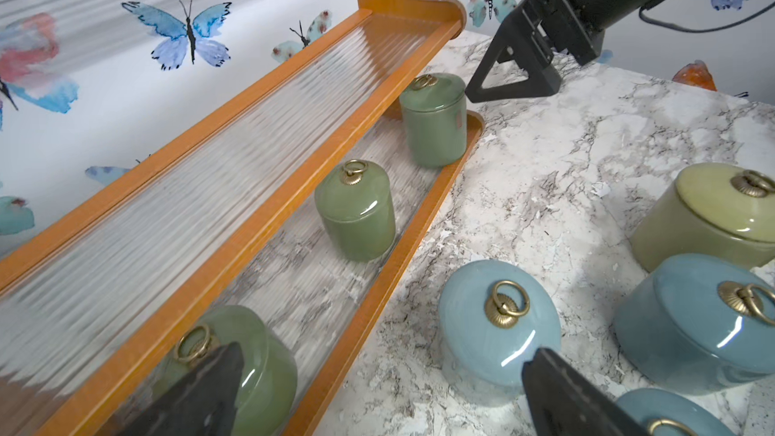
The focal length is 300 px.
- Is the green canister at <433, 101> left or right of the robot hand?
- right
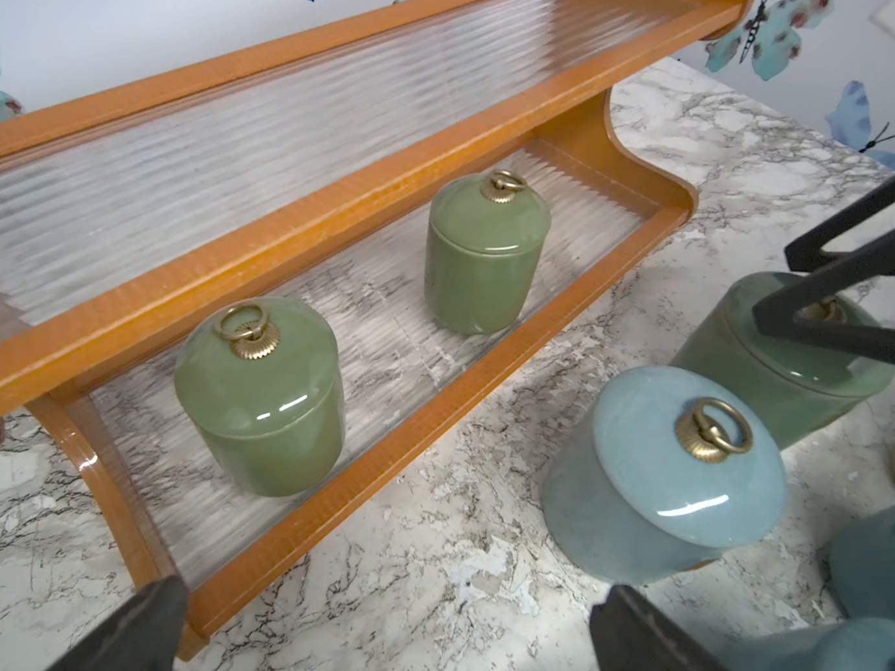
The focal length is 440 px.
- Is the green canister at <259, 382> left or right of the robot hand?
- left
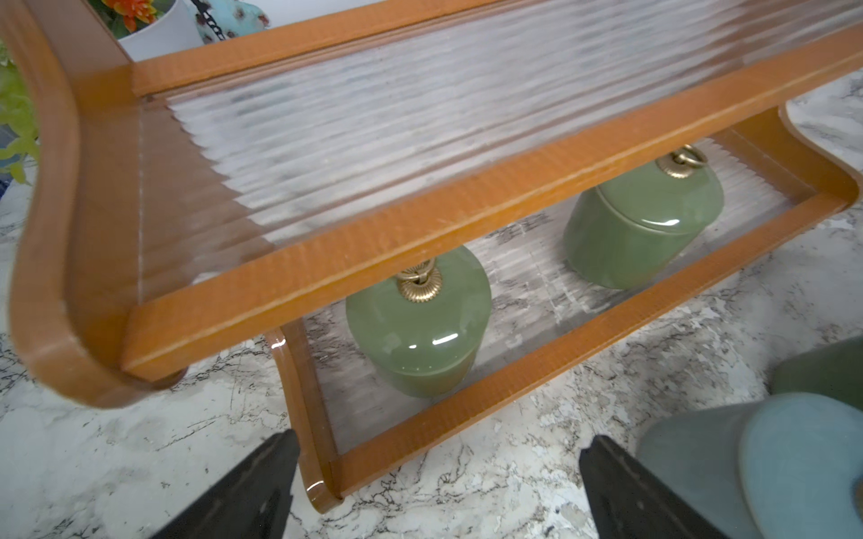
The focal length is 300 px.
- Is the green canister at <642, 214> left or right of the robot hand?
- right
